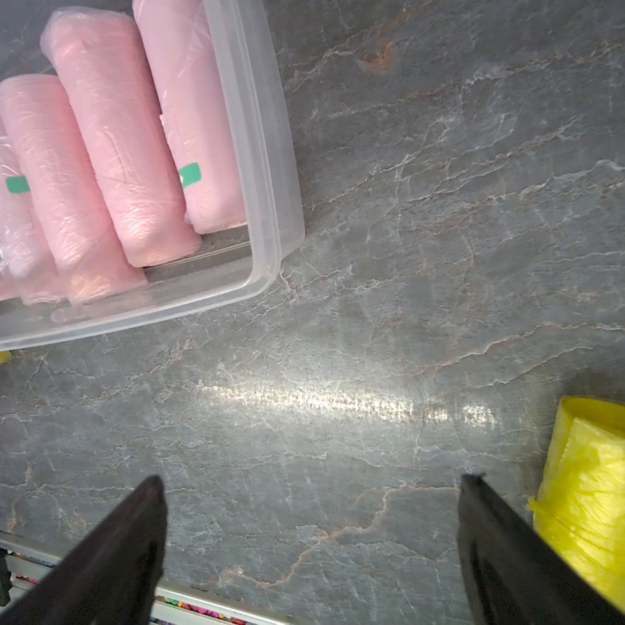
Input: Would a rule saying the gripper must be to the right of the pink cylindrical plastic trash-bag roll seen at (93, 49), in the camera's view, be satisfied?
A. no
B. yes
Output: B
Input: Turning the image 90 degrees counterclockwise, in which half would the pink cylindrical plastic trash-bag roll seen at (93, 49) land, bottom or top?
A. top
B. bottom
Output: B
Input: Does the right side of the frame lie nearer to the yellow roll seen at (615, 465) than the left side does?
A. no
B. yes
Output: B
